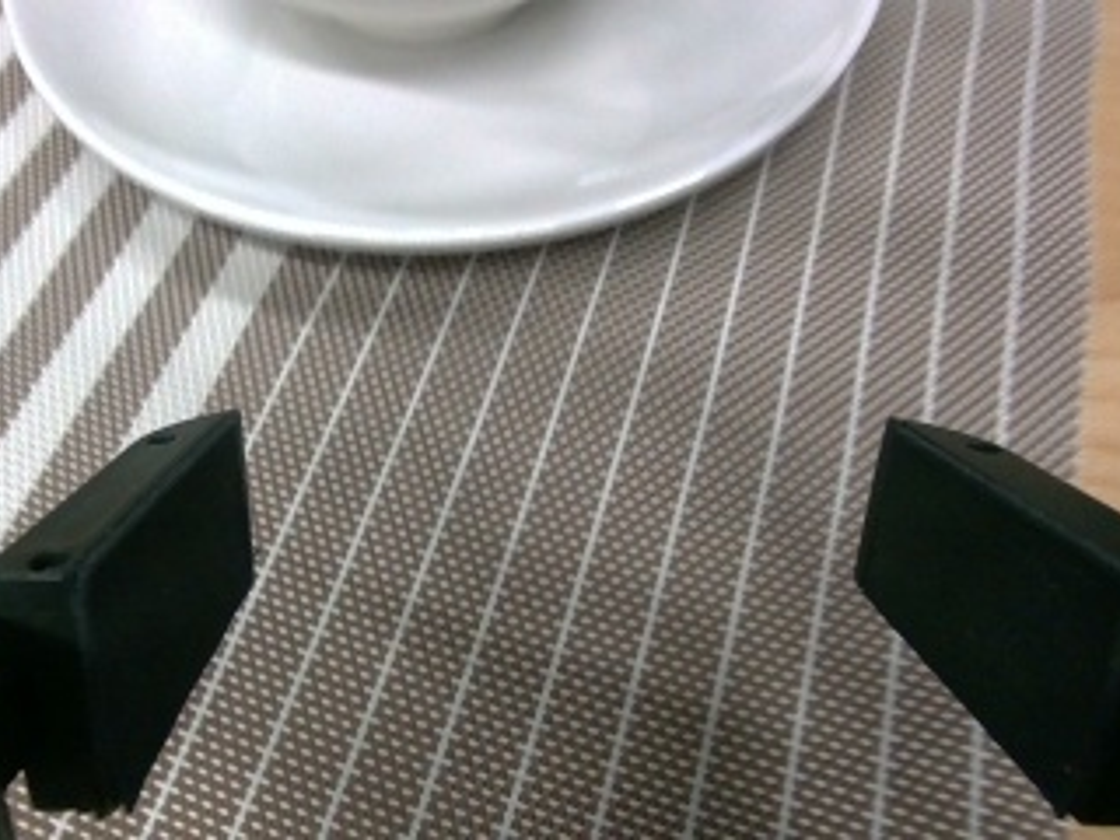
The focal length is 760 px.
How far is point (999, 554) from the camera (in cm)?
7.4
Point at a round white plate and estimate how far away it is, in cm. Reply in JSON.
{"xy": [439, 141], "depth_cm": 16.2}
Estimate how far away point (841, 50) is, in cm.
15.0
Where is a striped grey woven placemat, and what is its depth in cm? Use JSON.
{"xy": [491, 488], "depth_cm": 13.4}
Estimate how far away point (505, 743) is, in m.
0.117
